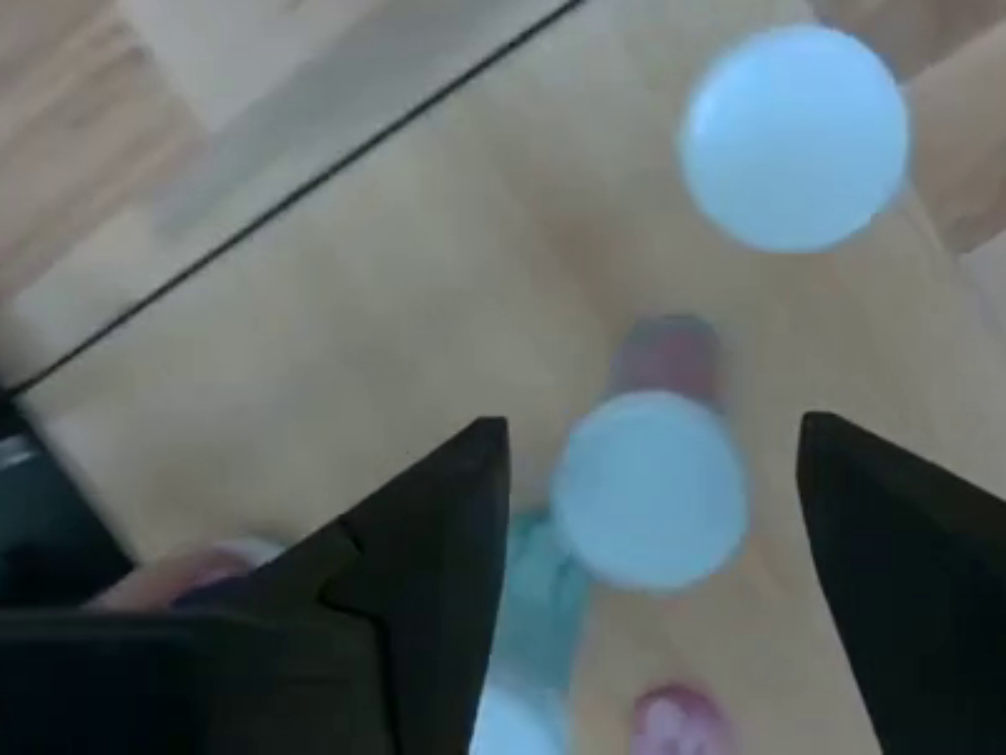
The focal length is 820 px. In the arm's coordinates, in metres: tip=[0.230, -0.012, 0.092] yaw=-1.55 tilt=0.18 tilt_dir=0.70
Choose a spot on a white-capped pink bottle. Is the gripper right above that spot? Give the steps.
White-capped pink bottle: pixel (645, 482)
Spot straight below the gripper: (652, 452)
Gap right in the picture ≈ -0.001 m
Gap up in the picture ≈ -0.004 m
Picture right, in the arm's axes = (cos(yaw), sin(yaw)) = (cos(-1.55), sin(-1.55)) = (0.021, -1.000)
Picture up, in the arm's axes = (-sin(yaw), cos(yaw)) = (1.000, 0.021)
Move = gap right × picture right + gap up × picture up = -0.001 × (0.021, -1.000) + (-0.004) × (1.000, 0.021) = (-0.004, 0.001) m
Goal = tip + move = (0.230, -0.012) + (-0.004, 0.001) = (0.226, -0.011) m
Length of the move = √((-0.004)² + 0.001²) = 0.004 m
Lined up (within 0.02 m)? 0.004 < 0.02, so yes
